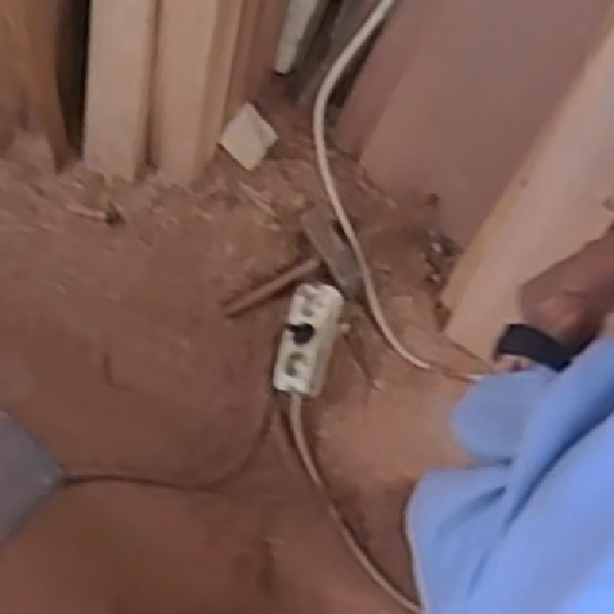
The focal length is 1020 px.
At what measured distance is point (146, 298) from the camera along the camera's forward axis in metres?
1.503

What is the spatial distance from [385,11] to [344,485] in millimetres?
646

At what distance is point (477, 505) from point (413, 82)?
934 millimetres

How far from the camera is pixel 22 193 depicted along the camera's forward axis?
156.5 cm

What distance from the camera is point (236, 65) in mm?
1605

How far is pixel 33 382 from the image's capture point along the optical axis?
1.454m

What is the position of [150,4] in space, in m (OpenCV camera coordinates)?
(-0.227, -0.437, 1.427)

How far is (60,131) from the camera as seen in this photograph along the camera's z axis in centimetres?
152.2

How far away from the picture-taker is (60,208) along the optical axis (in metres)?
1.560

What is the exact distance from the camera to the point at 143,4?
142.6 cm

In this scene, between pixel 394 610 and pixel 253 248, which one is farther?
pixel 253 248

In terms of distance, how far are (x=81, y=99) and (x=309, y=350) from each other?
51.6 cm

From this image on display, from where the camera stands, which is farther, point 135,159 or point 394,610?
point 135,159

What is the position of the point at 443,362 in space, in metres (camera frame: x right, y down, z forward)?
(0.190, 0.075, 1.449)

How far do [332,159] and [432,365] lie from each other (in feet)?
1.213

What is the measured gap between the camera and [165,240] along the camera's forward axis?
5.087 ft

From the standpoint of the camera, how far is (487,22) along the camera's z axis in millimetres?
1312

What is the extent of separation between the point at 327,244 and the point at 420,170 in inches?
7.24

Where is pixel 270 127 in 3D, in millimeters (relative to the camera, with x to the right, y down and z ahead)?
(-59, -290, 1619)

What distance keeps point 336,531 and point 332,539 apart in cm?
1.2
